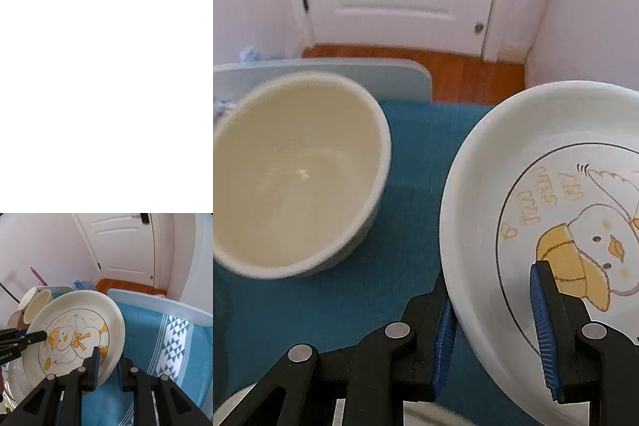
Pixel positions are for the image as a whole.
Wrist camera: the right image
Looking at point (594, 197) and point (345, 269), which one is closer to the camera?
point (594, 197)

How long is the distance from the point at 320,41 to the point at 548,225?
4.296ft

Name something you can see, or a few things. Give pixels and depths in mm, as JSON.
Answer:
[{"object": "large cream bowl", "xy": [291, 176], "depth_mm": 182}, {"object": "yellow duck drawing", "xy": [609, 234], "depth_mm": 140}]

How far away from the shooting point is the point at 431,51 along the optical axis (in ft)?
3.83

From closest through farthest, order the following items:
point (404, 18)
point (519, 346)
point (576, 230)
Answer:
point (519, 346), point (576, 230), point (404, 18)

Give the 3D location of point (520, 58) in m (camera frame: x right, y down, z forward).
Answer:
(0.353, -0.607, 1.143)

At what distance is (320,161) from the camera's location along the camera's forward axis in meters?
0.18

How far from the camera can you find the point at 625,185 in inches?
5.71

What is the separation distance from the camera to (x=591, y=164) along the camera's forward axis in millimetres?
147

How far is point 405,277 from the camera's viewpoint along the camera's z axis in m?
0.19

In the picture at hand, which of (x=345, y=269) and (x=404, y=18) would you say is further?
(x=404, y=18)

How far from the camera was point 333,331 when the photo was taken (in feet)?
0.59

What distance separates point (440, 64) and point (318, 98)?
1107 mm

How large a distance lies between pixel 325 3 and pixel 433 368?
1235 millimetres

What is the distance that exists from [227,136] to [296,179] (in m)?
0.05

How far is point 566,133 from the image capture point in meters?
0.15

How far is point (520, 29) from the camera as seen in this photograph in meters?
1.01

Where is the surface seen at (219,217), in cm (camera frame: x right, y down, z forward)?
(-10.8, 0.4, 14.3)
